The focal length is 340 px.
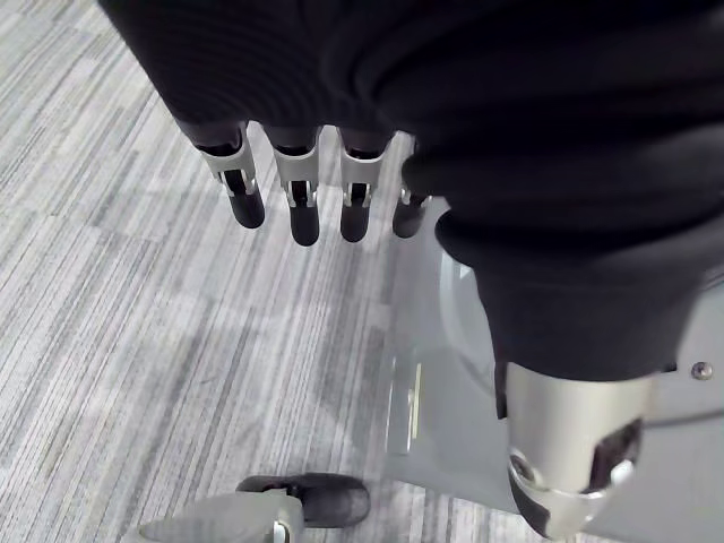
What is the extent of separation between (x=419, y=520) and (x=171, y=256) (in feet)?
1.869

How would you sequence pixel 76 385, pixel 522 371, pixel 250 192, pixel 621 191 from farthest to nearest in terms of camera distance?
pixel 76 385 > pixel 250 192 > pixel 522 371 > pixel 621 191

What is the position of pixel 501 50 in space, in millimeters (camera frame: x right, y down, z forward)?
(17, -29, 44)

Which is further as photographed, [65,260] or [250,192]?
[65,260]

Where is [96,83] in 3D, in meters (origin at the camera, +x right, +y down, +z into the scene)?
(-0.572, -0.415, 0.712)

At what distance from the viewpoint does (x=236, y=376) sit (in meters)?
0.525

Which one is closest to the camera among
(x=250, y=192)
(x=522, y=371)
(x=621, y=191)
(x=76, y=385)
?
(x=621, y=191)

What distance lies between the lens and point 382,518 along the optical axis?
48.6 cm

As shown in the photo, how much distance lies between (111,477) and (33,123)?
2.227 ft

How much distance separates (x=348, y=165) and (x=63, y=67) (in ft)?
3.137

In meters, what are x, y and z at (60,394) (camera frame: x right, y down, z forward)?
(-0.443, 0.160, 0.488)

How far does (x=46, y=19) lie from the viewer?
756mm

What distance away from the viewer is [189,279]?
1.876 ft

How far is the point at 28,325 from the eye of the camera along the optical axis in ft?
1.695

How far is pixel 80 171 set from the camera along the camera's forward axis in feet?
2.067

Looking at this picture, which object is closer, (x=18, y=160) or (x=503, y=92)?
(x=503, y=92)

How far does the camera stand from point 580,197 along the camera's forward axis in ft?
0.154

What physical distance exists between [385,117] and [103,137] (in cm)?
83.3

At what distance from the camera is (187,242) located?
59.6 centimetres

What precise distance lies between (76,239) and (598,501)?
2.466 feet

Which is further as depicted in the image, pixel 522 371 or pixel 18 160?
pixel 18 160

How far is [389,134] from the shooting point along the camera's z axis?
10.7 centimetres

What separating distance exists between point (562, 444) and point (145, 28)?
0.112m
